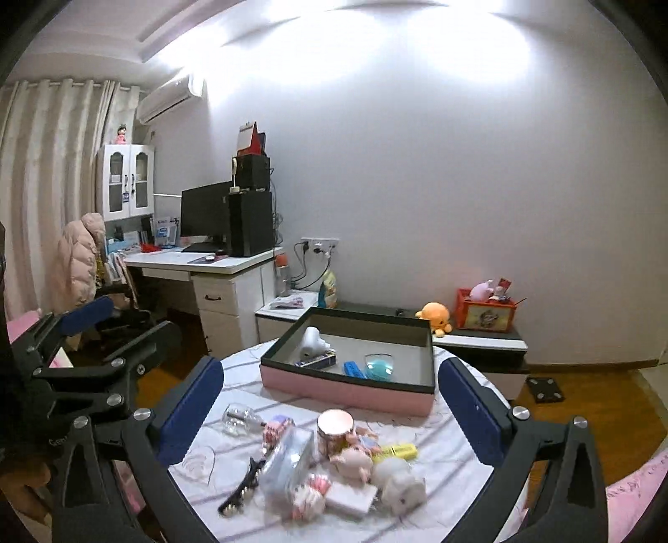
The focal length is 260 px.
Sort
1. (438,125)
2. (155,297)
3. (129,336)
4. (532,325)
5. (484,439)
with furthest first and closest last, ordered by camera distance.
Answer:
(155,297) > (129,336) > (532,325) > (438,125) > (484,439)

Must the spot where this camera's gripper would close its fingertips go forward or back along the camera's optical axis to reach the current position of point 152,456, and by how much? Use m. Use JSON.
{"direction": "back", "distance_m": 0.085}

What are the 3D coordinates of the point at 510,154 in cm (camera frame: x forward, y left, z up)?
(104.6, -103.7, 75.1)

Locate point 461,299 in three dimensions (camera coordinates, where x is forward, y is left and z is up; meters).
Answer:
(1.222, -0.699, -0.068)

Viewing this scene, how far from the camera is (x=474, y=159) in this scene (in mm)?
1136

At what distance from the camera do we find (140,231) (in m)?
2.020

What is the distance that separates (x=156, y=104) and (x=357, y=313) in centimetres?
256.9

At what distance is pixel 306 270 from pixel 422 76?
144.5cm

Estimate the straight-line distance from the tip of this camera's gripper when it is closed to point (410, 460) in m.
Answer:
0.248

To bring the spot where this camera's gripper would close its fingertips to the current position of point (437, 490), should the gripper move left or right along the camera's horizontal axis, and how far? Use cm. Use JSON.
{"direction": "right", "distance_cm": 12.5}

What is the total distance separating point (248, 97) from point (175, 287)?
1.826 meters

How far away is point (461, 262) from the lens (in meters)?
1.332

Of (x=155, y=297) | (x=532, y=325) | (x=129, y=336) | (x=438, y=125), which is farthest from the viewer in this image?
(x=155, y=297)

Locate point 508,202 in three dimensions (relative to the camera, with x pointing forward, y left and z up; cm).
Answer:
(113.9, -101.6, 47.2)

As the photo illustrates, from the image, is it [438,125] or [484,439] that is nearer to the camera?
[484,439]

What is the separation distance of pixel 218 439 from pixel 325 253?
134.8 centimetres

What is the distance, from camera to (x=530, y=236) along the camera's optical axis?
114.0 centimetres

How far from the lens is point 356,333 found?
0.576m

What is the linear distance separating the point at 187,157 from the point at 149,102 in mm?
885

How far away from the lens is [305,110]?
133.9cm

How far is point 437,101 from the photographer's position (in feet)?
3.575

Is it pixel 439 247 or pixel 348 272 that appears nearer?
pixel 439 247

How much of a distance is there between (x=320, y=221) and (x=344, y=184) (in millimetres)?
269

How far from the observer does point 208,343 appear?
1.394 m

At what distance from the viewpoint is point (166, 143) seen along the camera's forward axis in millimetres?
1764

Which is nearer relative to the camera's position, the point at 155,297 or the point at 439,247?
the point at 439,247

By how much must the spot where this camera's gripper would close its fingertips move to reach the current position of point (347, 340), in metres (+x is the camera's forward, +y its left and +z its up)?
(0.437, -0.042, -0.084)
